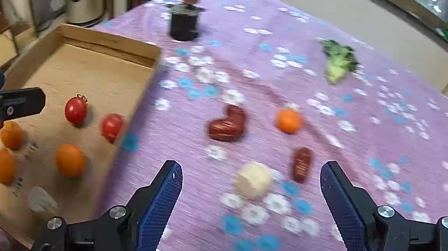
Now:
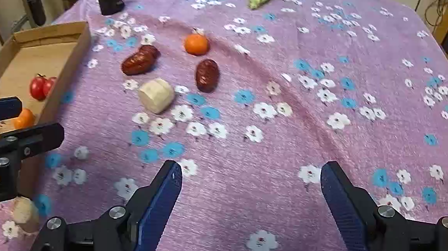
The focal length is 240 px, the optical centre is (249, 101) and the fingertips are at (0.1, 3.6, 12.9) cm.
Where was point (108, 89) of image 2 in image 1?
[187, 151]
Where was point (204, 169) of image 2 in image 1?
out of view
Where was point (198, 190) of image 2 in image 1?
out of view
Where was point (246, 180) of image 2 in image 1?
out of view
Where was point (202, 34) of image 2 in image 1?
[295, 112]
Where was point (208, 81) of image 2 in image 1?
[305, 173]
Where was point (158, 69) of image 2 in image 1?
[247, 140]
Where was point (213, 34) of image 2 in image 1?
[304, 113]
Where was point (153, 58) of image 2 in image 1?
[242, 126]
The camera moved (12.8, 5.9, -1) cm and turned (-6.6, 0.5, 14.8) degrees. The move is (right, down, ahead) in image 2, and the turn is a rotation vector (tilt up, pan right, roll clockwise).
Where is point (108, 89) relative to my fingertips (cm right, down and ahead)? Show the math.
Same point in image 1: (187, 151)
Lens distortion: too large to triangulate
Estimated depth ≈ 27.9 cm
Right of the camera ≈ -18.8 cm
Down from the camera ≈ -1.6 cm
From the fingertips = (right, down, depth) - fingertips = (-18.8, -1.6, 27.9) - (0.1, 3.6, 12.9) = (-18.9, -5.2, 15.0) cm
Between the fingers? no
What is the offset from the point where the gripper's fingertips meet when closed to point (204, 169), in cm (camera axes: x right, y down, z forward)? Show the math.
Same point in image 1: out of view, so can't triangulate
Estimated depth ≈ 22.1 cm
Right of the camera ≈ -4.3 cm
Down from the camera ≈ 6.6 cm
From the fingertips = (right, down, depth) - fingertips = (-4.3, 6.6, 22.1) - (0.1, 3.6, 12.9) = (-4.4, 3.0, 9.2) cm
Between the fingers? no
